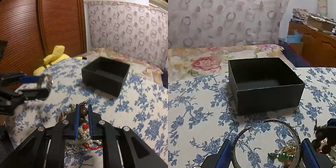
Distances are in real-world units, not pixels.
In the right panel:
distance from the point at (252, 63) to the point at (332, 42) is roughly 5ft
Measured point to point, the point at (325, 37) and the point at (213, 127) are 6ft apart.
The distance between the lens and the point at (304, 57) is 6ft.
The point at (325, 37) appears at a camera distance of 5ft.
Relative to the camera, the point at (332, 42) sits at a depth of 5ft.
